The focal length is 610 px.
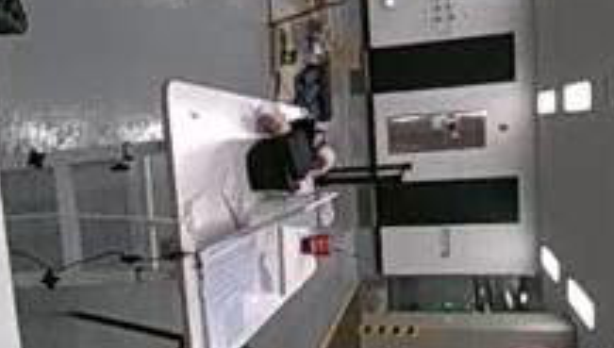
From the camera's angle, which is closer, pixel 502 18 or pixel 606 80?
pixel 606 80

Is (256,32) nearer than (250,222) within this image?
No

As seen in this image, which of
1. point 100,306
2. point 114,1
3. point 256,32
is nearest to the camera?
point 100,306

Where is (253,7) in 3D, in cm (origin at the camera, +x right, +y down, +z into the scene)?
(-37.7, -113.2, 421.8)

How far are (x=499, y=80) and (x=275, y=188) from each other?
25.803ft

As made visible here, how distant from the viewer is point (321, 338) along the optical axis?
6161mm

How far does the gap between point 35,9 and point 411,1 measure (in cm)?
733.9

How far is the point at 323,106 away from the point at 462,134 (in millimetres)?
3782

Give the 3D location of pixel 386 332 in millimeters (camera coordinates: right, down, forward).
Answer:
(1030, 2109, 8136)

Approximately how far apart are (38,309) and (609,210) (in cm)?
556.8

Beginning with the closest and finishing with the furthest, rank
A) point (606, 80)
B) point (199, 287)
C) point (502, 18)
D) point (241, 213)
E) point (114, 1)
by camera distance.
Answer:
1. point (199, 287)
2. point (241, 213)
3. point (114, 1)
4. point (606, 80)
5. point (502, 18)

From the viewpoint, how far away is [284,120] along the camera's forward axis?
1.688 m

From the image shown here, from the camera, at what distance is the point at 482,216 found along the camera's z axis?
9330 millimetres

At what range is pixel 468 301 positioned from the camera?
968.4cm

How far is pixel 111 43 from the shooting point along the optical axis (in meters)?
2.331

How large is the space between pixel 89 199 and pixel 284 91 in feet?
9.475

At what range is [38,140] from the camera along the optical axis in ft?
6.079

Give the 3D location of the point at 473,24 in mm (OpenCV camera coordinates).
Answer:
(2191, -1987, 8513)

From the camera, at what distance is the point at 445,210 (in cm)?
942.8

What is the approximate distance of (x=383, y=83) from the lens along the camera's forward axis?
30.175 ft

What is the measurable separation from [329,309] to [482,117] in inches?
156.67

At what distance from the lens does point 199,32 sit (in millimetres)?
3227

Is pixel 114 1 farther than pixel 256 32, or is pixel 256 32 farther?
pixel 256 32
